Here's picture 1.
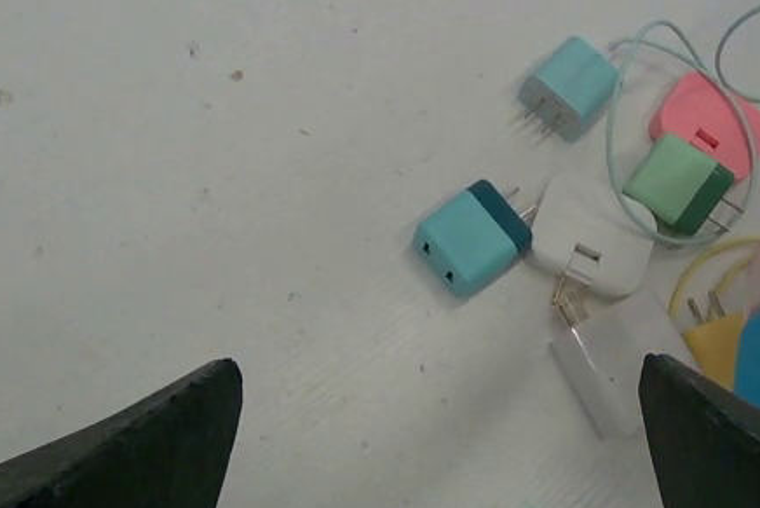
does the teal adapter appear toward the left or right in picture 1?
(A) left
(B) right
B
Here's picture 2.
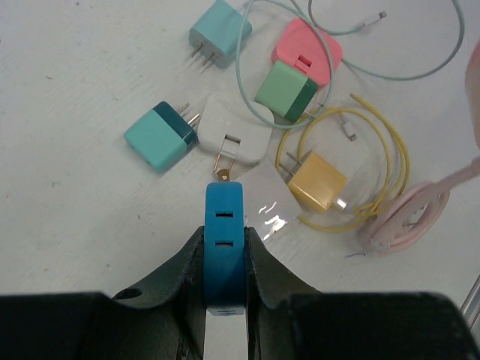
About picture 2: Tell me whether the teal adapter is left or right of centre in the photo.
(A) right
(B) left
B
